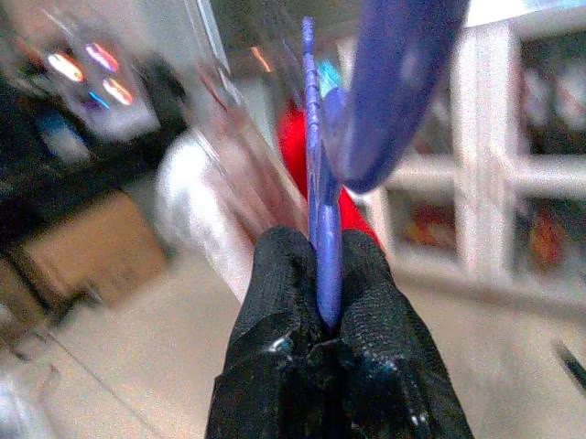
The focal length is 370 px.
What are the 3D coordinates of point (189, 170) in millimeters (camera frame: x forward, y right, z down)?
(537, -148, -64)

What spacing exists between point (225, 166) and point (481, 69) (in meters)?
0.669

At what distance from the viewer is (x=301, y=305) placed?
65mm

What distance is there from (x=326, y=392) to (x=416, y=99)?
52 mm

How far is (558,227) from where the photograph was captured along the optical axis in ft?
3.169

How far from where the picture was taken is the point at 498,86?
2.828 ft

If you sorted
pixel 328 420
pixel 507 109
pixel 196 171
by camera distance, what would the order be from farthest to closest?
pixel 507 109 → pixel 196 171 → pixel 328 420

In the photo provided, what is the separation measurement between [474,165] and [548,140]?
0.168 m

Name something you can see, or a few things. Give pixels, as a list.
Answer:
- purple hanger (320, 209)

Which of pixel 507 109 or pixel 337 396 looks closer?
pixel 337 396

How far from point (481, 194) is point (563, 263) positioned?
0.982 feet

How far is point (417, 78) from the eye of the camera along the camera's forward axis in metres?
0.061

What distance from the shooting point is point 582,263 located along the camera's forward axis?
3.201 feet

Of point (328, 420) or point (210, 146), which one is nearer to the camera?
point (328, 420)

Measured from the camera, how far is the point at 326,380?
0.061m

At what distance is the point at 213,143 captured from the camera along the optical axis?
1.873 feet

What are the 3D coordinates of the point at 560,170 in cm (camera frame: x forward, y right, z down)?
(88.3, 64.0, -10.6)

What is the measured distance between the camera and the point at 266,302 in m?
0.066
